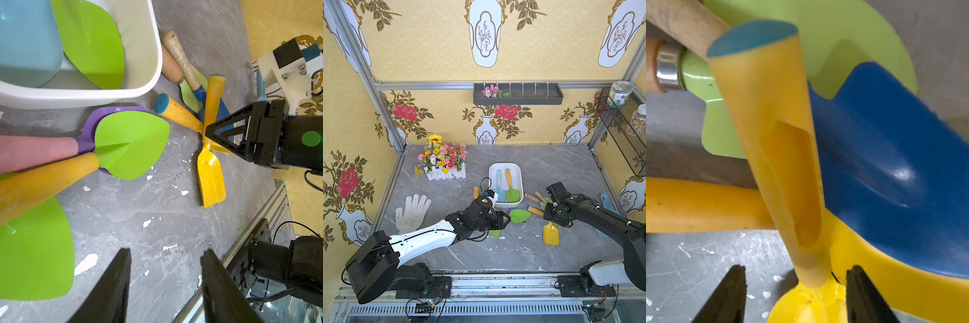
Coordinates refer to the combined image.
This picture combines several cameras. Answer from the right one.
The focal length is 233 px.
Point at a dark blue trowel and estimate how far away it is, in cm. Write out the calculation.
Location: (912, 170)
Edges: (858, 234), (952, 129)
Apparent span = sqrt((952 - 858)^2 + (234 - 129)^2) = 141 px
Physical span ≈ 5.5 cm
Distance = focal length * physical span / apparent span = 233 * 5.5 / 141 = 9.1 cm
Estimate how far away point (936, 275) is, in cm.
10.5
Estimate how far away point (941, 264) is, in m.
0.10
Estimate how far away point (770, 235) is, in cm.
13.0
